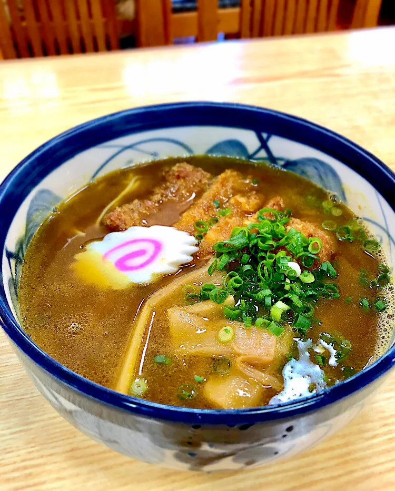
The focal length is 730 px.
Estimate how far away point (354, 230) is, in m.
0.349
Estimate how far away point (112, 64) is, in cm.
48.8
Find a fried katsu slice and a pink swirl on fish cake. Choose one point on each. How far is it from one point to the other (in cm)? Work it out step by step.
Fried katsu slice: at (160, 194), depth ≈ 37.3 cm
Pink swirl on fish cake: at (135, 254), depth ≈ 34.0 cm
Gap across the image ≈ 3.2 cm
Depth gap = 37.3 - 34.0 = 3.3 cm
Distance = √(gap across the image² + depth gap²) = √(3.2² + 3.3²) = 4.6 cm
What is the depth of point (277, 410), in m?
0.235
